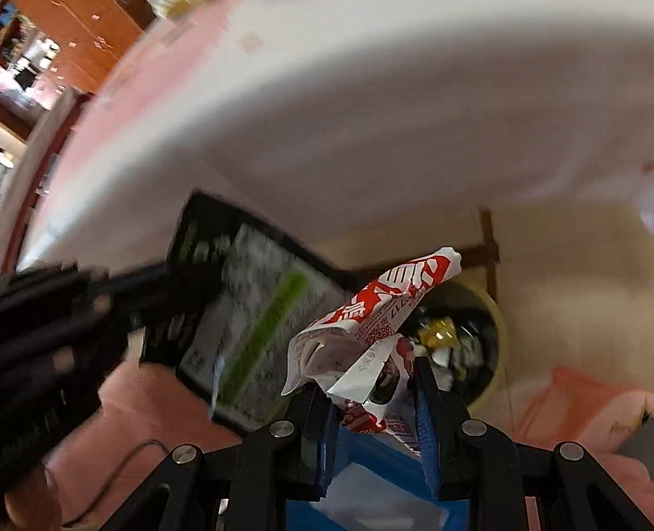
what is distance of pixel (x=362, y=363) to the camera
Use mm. 98 millimetres
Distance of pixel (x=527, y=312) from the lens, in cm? 63.2 centimetres
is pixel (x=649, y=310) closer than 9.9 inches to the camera no
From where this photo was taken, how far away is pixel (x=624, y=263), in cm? 55.5 centimetres
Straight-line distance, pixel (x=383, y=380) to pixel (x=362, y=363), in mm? 9 millimetres
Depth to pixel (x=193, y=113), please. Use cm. 18.1 centimetres
